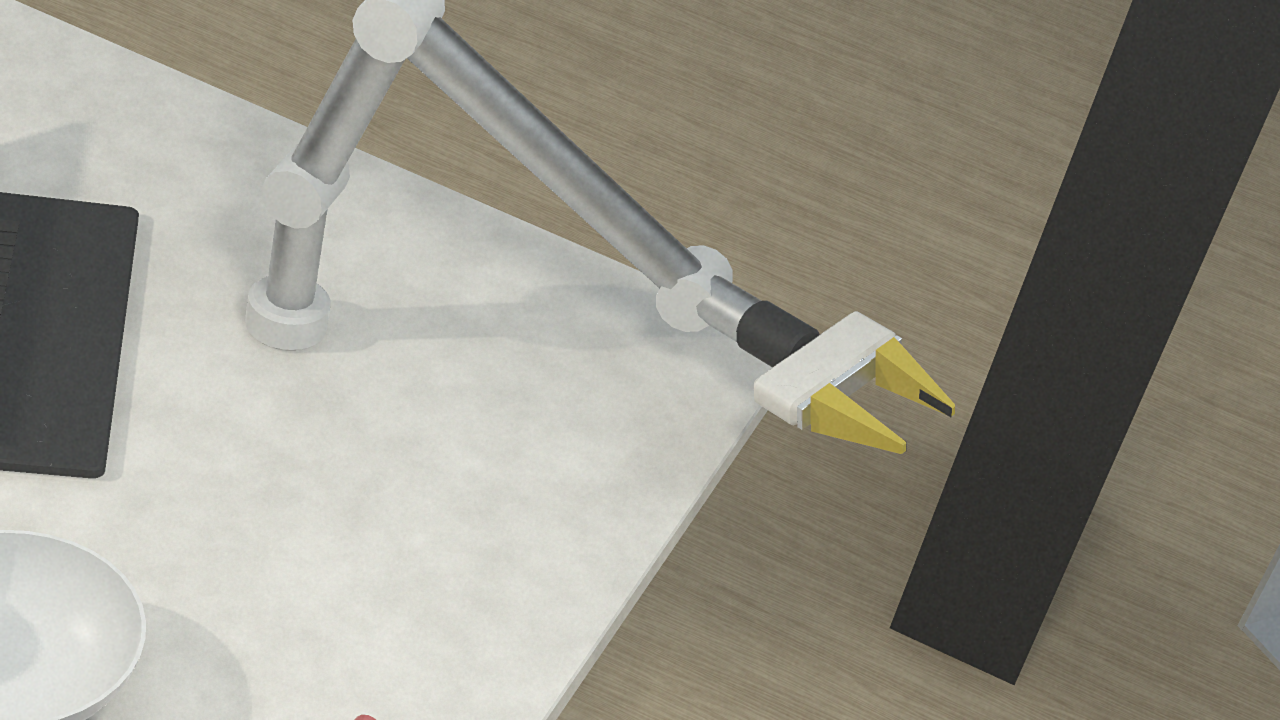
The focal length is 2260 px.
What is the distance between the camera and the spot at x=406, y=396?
1.89 metres.

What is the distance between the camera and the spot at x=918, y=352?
3.25 metres.

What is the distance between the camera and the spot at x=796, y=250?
3.39 metres.

